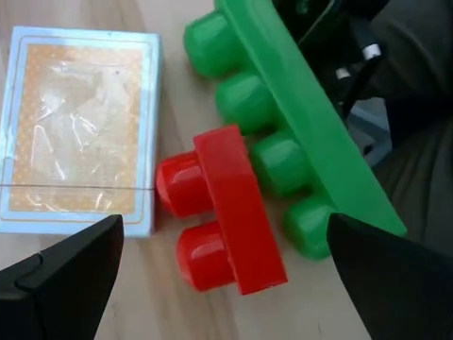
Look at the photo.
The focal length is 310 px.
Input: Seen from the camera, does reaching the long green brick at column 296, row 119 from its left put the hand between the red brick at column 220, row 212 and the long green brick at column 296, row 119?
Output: yes
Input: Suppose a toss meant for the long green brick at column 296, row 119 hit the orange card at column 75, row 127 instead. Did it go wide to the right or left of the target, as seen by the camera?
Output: left
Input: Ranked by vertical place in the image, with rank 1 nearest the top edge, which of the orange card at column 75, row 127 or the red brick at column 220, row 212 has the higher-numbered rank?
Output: the red brick
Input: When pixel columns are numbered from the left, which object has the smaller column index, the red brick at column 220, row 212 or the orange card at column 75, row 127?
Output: the orange card
